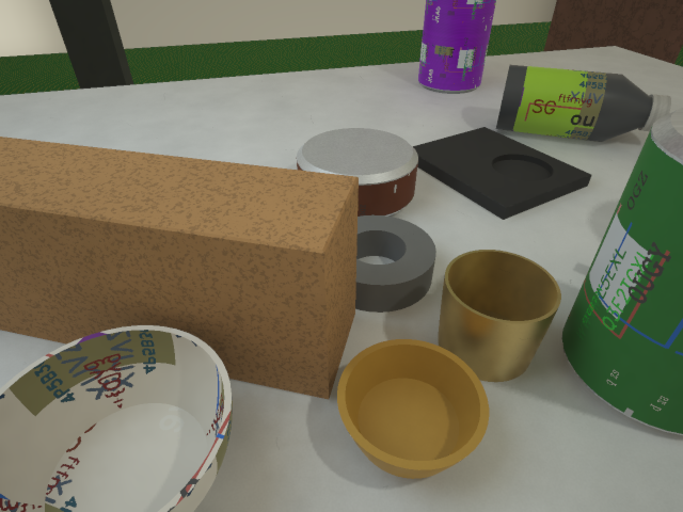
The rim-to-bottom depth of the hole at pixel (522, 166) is 0.2in.
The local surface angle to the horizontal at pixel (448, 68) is 90 deg.
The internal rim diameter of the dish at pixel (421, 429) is 2.0in.
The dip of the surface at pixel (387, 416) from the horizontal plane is 0 deg.
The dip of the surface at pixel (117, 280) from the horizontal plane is 90 deg.
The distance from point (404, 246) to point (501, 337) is 3.4in.
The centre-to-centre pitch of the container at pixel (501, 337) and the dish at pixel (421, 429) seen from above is 2.3in.
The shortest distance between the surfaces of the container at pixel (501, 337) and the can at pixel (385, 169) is 3.6in.
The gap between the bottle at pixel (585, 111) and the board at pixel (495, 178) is 0.4in.
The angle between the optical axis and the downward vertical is 52 deg.
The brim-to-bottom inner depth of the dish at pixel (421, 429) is 0.6in.
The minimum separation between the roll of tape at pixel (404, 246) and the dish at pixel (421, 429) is 1.4in.
